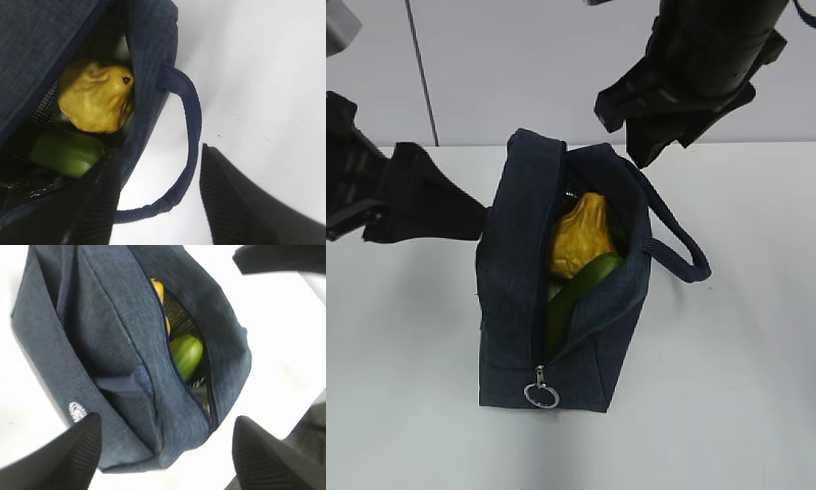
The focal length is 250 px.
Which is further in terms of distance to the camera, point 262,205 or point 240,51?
point 240,51

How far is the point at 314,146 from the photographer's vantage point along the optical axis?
361 millimetres

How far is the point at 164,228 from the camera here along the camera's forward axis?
1.145 feet

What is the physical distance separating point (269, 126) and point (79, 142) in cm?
26.1

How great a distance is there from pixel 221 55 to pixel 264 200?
298 millimetres

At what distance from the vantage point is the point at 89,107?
20.9 cm

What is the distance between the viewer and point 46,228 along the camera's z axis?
2.41 inches

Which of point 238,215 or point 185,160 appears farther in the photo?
point 185,160

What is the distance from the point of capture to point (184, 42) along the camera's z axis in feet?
1.13

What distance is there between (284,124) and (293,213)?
319 mm

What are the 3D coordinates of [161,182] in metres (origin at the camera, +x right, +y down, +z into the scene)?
(-0.003, 0.096, 0.347)

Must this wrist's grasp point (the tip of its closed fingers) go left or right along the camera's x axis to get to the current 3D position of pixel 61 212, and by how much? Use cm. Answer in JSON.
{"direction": "left", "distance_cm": 2.7}

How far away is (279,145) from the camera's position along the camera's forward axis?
0.36 m

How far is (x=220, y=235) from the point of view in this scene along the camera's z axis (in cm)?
9.2

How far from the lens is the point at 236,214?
0.240ft

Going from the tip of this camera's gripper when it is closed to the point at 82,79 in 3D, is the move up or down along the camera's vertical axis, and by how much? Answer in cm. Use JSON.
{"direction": "up", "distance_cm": 5.4}

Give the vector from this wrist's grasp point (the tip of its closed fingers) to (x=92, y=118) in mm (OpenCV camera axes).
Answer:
(-59, -21, 91)

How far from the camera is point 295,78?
35.7 centimetres

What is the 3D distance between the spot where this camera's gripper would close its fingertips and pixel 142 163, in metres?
0.23

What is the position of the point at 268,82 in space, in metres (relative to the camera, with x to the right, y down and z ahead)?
(0.147, -0.043, 0.355)

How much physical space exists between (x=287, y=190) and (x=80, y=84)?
12.55 inches

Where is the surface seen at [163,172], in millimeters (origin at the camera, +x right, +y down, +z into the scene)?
(0, 83, 347)

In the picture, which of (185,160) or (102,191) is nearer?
(102,191)

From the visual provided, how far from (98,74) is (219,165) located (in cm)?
14.8

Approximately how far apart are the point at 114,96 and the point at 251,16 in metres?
0.25
